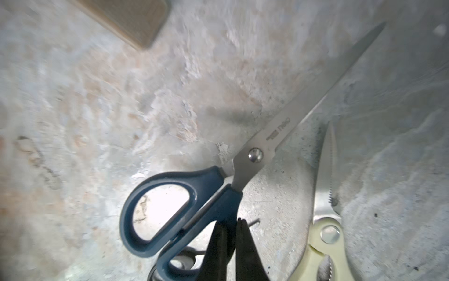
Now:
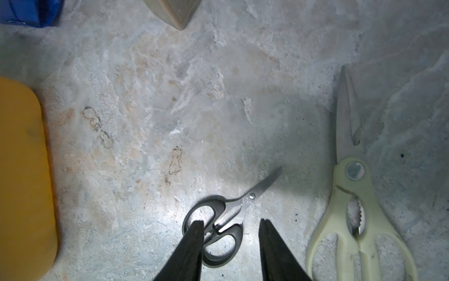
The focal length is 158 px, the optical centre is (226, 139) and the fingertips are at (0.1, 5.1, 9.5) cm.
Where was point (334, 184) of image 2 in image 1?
[309, 243]
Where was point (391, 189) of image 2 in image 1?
[361, 246]
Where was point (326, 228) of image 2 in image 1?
out of view
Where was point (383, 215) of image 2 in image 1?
[351, 276]
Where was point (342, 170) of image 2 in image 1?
[317, 232]
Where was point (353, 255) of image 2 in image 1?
out of view
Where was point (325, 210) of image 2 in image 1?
[297, 265]
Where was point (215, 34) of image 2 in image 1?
[186, 62]
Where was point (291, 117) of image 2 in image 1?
[271, 169]
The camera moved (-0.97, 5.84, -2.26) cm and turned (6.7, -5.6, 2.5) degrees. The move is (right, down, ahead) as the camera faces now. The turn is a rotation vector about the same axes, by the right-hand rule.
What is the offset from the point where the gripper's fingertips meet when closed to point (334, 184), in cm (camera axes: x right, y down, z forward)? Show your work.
Same point in image 1: (309, 243)
Lens distortion: small
Corrected for the turn = (309, 243) rotated by (-6.7, 5.6, -2.5) degrees = (345, 275)
Disparity in y = 275 - 184 = 91 px
Pixels from centre = 275 - 139 = 136 px
Depth = (focal length × move down - pixels from centre × move ahead) / disparity = (158 × 5.84 - 136 × (-2.26)) / 91 = (922.72 - (-307.36)) / 91 = 1230.08 / 91 = 13.5 cm
Right of the camera ≈ 9.3 cm
Down from the camera ≈ 3.7 cm
Offset = (right, down, depth) - fingertips = (9.3, 3.7, 13.5) - (0.1, 5.1, 9.5) = (9.2, -1.4, 4.0) cm
Between the fingers? no
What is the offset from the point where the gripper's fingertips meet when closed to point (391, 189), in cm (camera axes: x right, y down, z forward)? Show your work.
Same point in image 1: (361, 246)
Lens distortion: small
Corrected for the turn = (361, 246) rotated by (-6.7, 5.6, -2.5) degrees = (412, 281)
Disparity in y = 281 - 189 = 92 px
Pixels from centre = 281 - 139 = 142 px
Depth = (focal length × move down - pixels from centre × move ahead) / disparity = (158 × 5.84 - 142 × (-2.26)) / 92 = (922.72 - (-320.92)) / 92 = 1243.64 / 92 = 13.5 cm
Right of the camera ≈ 14.2 cm
Down from the camera ≈ 4.0 cm
Offset = (right, down, depth) - fingertips = (14.2, 4.0, 13.5) - (0.1, 5.1, 9.5) = (14.1, -1.1, 4.0) cm
Between the fingers? no
